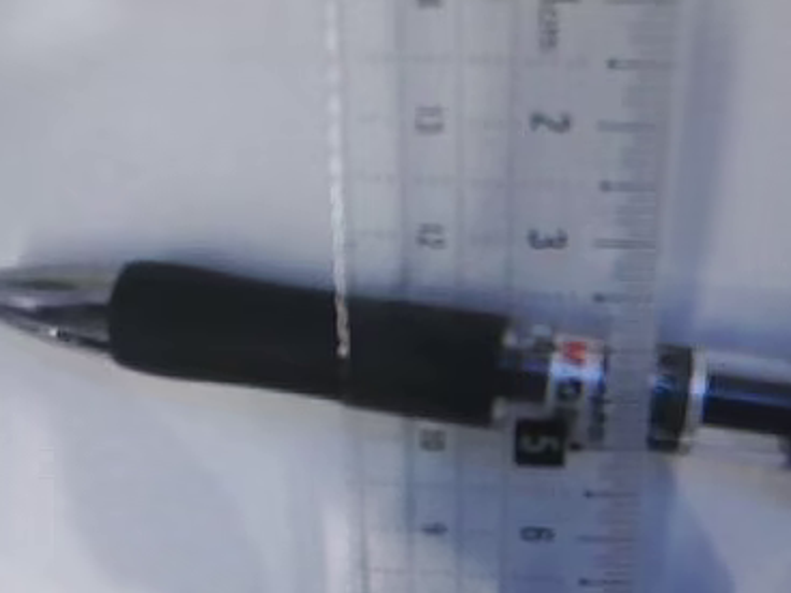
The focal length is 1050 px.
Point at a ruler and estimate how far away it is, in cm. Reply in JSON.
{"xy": [499, 104], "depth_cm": 10.0}
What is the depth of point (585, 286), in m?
0.105
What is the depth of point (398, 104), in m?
0.102
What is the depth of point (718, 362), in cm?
10.6
